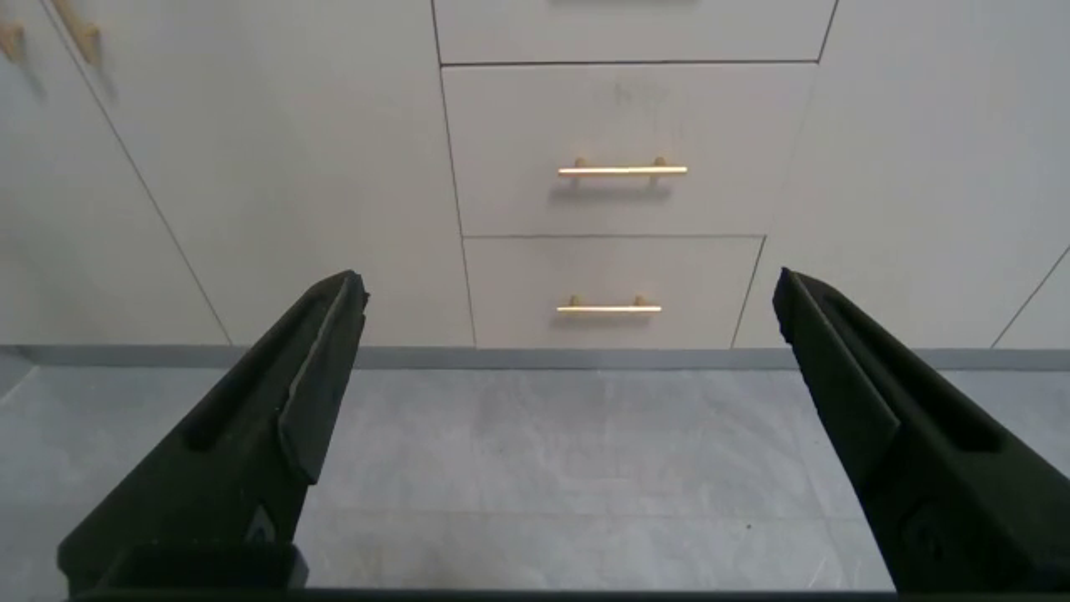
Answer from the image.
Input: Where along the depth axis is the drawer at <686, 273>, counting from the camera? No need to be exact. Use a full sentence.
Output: The depth of the drawer at <686, 273> is 0.73 m.
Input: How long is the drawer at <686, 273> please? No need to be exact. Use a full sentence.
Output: Based on the photo, the length of the drawer at <686, 273> is estimated at 0.38 m.
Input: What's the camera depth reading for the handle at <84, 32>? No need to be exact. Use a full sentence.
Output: The z-distance from the camera to the handle at <84, 32> is 0.55 m.
